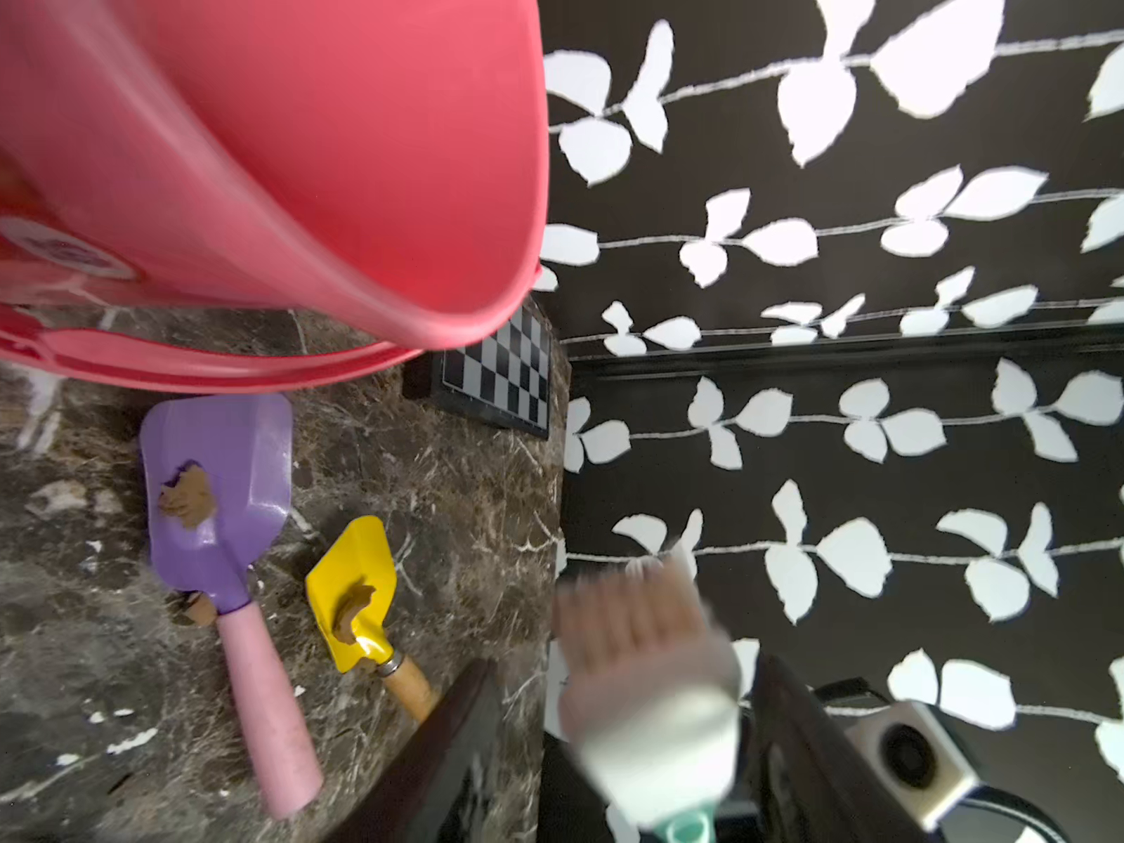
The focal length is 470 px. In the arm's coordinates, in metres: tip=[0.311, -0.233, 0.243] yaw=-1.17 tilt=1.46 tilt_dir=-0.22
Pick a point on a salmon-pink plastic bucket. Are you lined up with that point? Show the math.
Salmon-pink plastic bucket: pixel (206, 153)
Spot straight below the gripper: (618, 676)
Error right in the image ≈ -0.073 m
Error up in the image ≈ 0.063 m
Image right, in the arm's axes = (cos(yaw), sin(yaw)) = (cos(-1.17), sin(-1.17)) = (0.390, -0.921)
Image up, in the arm's axes = (-sin(yaw), cos(yaw)) = (0.921, 0.390)
Move = error right × image right + error up × image up = -0.073 × (0.390, -0.921) + 0.063 × (0.921, 0.390) = (0.030, 0.092) m
Goal = tip + move = (0.311, -0.233) + (0.030, 0.092) = (0.341, -0.141) m
Length of the move = √(0.030² + 0.092²) = 0.097 m
Lined up (within 0.02 m)? 0.097 ≥ 0.02, so no
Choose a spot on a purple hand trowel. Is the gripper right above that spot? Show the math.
Purple hand trowel: pixel (230, 434)
Spot straight below the gripper: (618, 676)
Error right in the image ≈ 0.066 m (as if seen from straight overhead; perspective puts the point's pixel left of the landing spot)
Error up in the image ≈ 0.097 m
Image right, in the arm's axes = (cos(yaw), sin(yaw)) = (cos(-1.17), sin(-1.17)) = (0.390, -0.921)
Image up, in the arm's axes = (-sin(yaw), cos(yaw)) = (0.921, 0.390)
Move = error right × image right + error up × image up = 0.066 × (0.390, -0.921) + 0.097 × (0.921, 0.390) = (0.115, -0.023) m
Goal = tip + move = (0.311, -0.233) + (0.115, -0.023) = (0.426, -0.256) m
Length of the move = √(0.115² + (-0.023)²) = 0.117 m
Lined up (within 0.02 m)? 0.117 ≥ 0.02, so no
